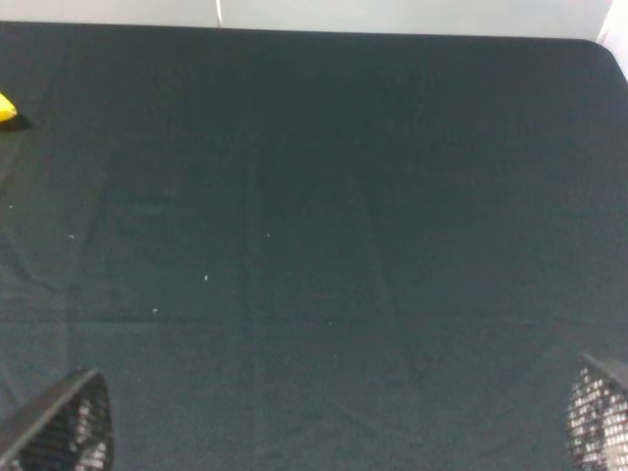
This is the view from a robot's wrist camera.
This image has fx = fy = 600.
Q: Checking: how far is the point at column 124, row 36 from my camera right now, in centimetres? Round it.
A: 63 centimetres or so.
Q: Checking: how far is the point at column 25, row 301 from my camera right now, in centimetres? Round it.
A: 42 centimetres or so.
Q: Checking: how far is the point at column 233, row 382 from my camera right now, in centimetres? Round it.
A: 39 centimetres or so.
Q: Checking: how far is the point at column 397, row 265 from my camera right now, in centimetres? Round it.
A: 46 centimetres or so.
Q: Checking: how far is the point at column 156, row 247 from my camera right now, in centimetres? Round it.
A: 45 centimetres or so.
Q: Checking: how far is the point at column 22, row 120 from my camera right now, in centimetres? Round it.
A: 54 centimetres or so.
